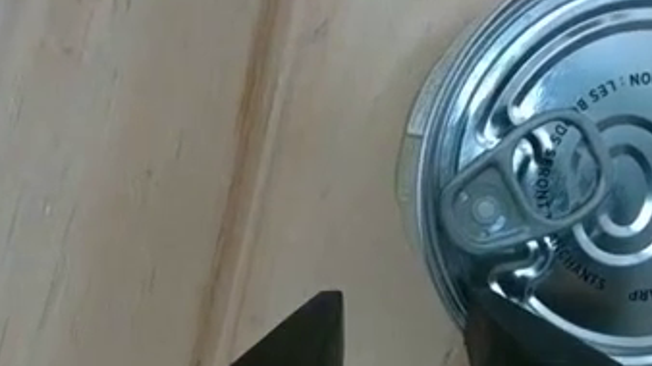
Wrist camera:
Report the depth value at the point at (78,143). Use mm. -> roughly 138 mm
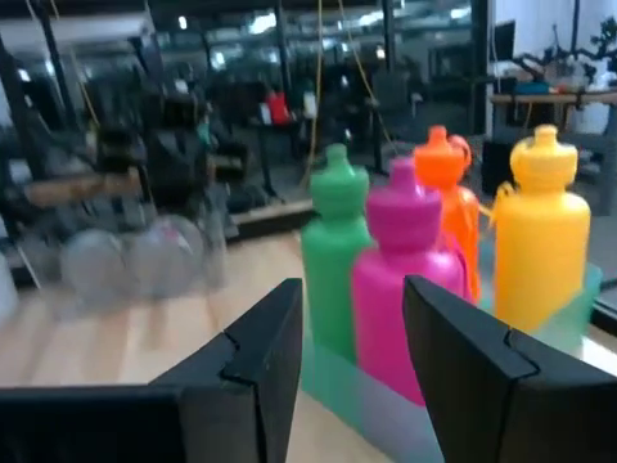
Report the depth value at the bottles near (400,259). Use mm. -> roughly 254 mm
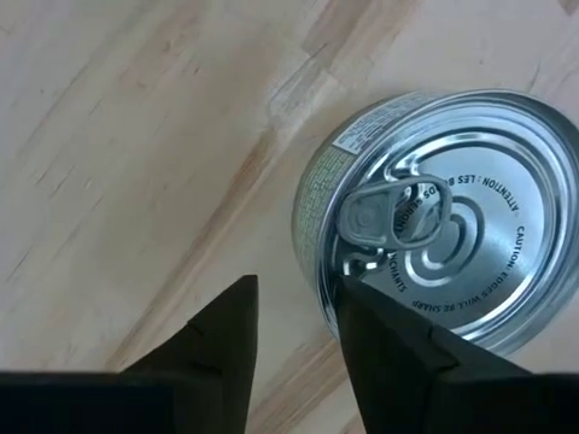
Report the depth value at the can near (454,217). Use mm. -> roughly 119 mm
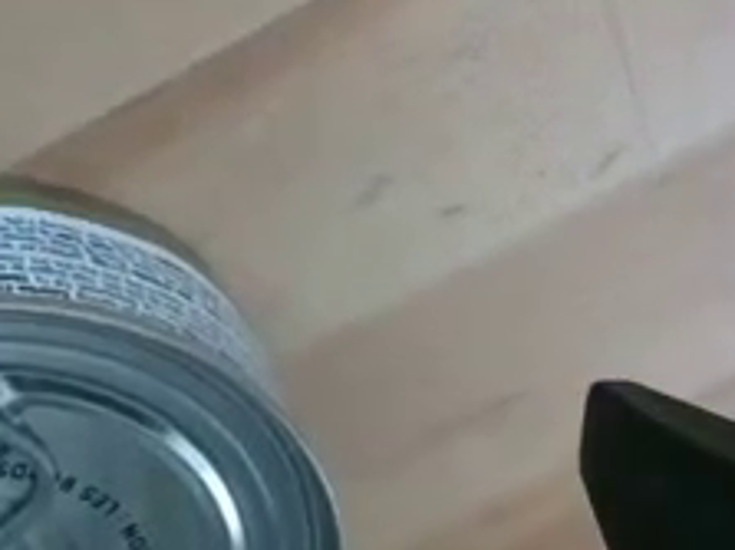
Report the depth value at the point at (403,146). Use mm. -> roughly 145 mm
